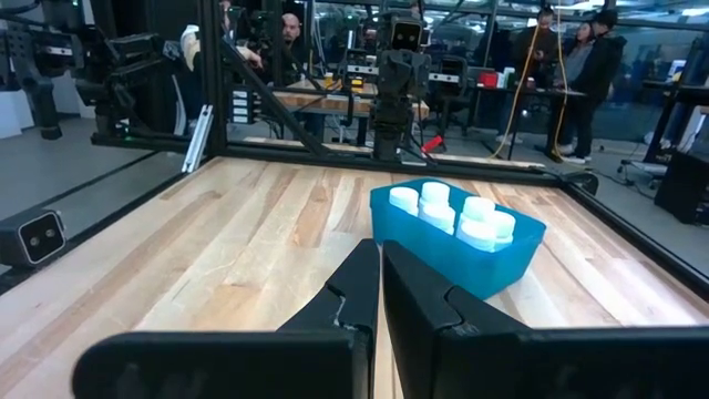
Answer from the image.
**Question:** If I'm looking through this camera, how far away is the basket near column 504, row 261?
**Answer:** 14.2 in, roughly.

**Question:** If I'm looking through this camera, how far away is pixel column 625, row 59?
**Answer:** 165.8 in, roughly.

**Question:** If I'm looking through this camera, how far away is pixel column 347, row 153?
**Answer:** 31.7 in, roughly.

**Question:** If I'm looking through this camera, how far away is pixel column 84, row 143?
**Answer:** 139.8 in, roughly.

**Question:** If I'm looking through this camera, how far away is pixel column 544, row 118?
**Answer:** 190.2 in, roughly.

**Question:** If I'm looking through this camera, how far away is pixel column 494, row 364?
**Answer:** 1.7 in, roughly.

